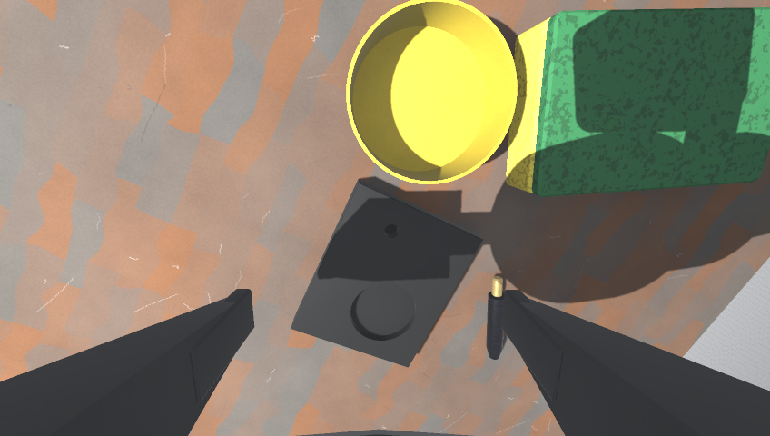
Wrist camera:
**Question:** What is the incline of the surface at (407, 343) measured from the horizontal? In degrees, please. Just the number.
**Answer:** 0

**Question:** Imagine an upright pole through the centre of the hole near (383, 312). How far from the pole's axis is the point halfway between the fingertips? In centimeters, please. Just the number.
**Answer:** 2.8

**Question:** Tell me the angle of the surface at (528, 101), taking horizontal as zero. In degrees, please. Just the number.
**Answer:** 90

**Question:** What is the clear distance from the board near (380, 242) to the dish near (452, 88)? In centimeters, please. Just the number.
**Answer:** 1.1

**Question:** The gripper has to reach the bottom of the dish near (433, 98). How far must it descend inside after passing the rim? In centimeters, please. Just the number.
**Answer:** 2.3

